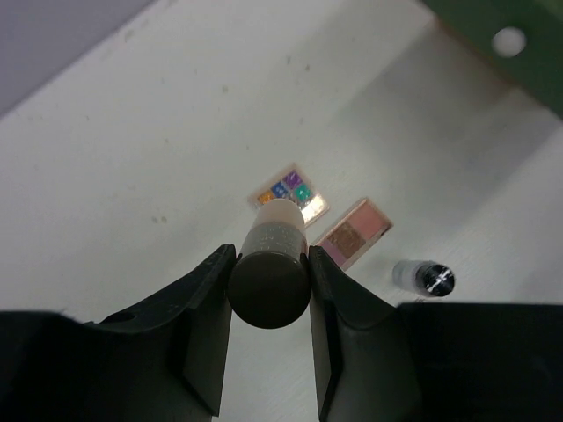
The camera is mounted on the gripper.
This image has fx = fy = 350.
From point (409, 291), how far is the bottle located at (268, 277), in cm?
30.1 cm

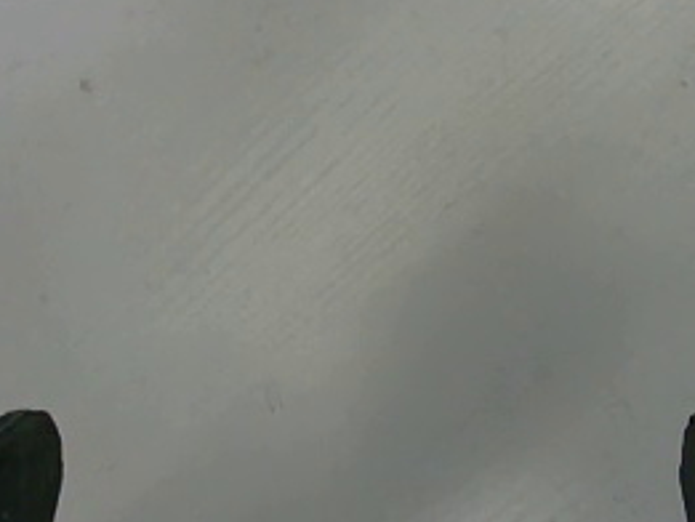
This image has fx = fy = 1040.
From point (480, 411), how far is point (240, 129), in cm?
9.1 cm

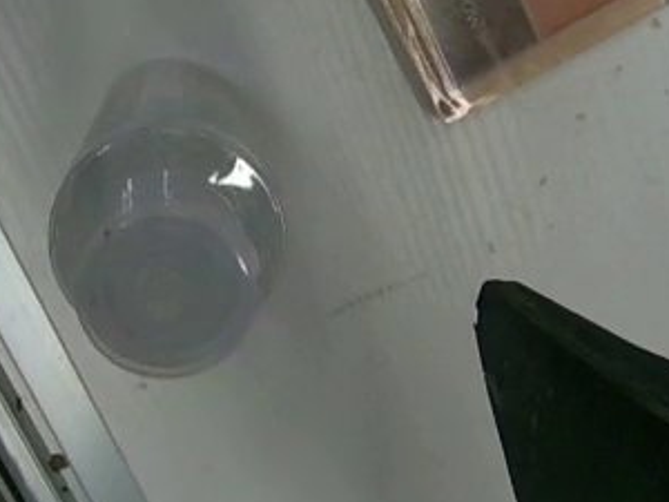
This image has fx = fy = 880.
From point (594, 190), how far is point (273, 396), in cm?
10.9 cm

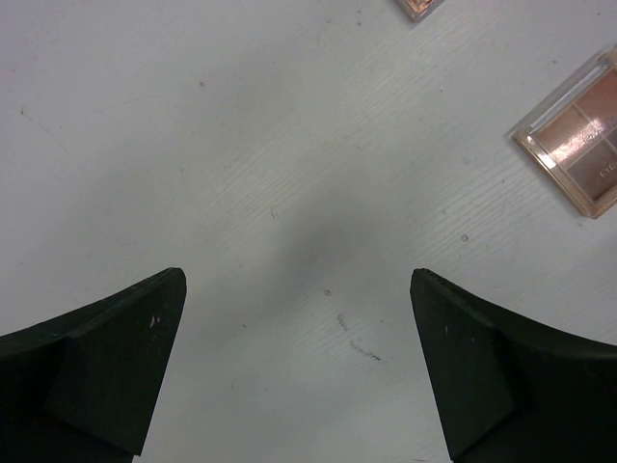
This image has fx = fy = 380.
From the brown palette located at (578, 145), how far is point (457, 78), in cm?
7.9 cm

